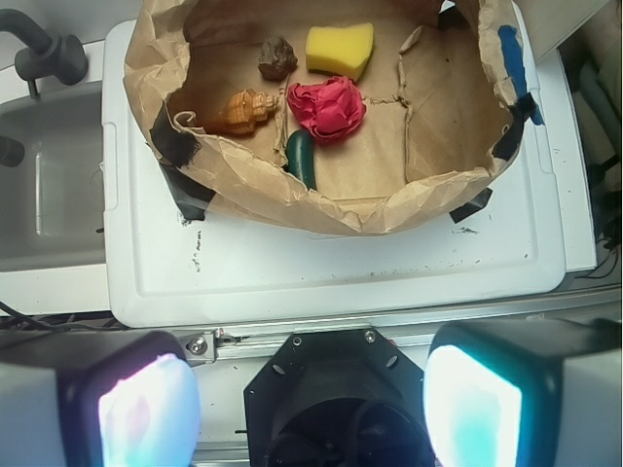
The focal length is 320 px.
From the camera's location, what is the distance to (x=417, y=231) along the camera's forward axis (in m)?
0.27

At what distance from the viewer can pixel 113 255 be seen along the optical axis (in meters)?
0.27

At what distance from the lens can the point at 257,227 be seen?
0.27 metres

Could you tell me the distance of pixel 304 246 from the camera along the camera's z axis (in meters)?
0.27

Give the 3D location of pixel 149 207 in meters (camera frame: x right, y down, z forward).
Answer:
(-0.126, -0.026, 0.273)

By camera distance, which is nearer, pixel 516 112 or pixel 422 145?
pixel 516 112

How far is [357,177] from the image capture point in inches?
10.48

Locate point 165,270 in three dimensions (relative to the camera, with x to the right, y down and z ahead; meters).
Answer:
(-0.110, 0.028, 0.270)

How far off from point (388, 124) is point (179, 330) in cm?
24.8

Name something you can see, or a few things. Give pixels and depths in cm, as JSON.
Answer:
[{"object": "white lid", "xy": [331, 268], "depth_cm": 26.5}, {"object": "plastic pickle", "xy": [302, 159], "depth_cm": 25.1}]

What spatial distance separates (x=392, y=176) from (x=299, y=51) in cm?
13.7

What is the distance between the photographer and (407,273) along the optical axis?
0.26 metres

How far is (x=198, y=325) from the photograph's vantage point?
26.9cm

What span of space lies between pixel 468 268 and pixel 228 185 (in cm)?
21.0

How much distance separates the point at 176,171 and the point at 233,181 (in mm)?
39

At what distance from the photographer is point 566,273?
10.35 inches

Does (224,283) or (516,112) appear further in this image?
(224,283)
